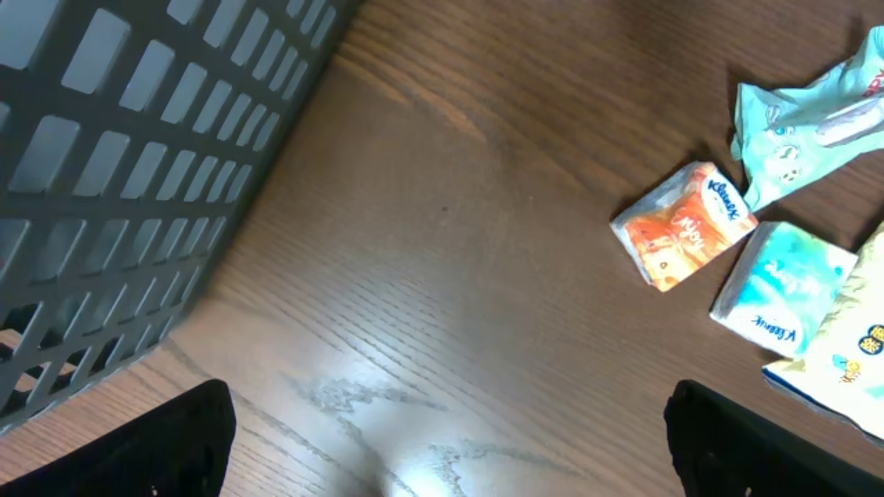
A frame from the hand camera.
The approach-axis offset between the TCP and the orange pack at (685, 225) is 18 centimeters.
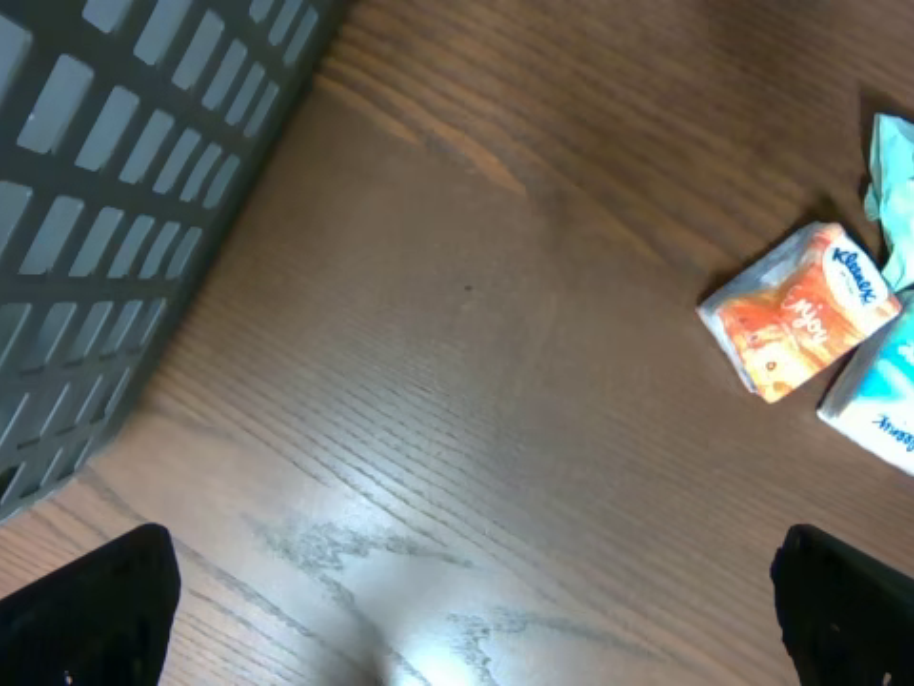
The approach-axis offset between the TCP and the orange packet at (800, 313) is 18 centimeters.
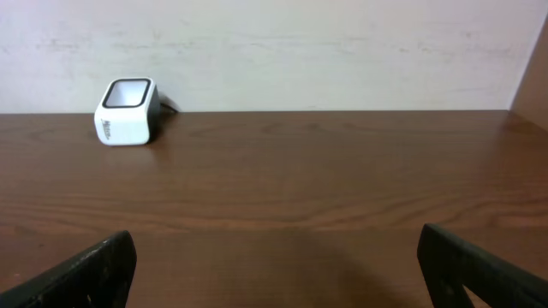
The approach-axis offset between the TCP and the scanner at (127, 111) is 37 centimeters.
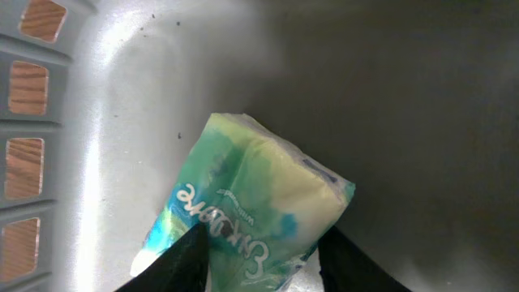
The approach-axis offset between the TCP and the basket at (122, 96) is 4 centimeters.
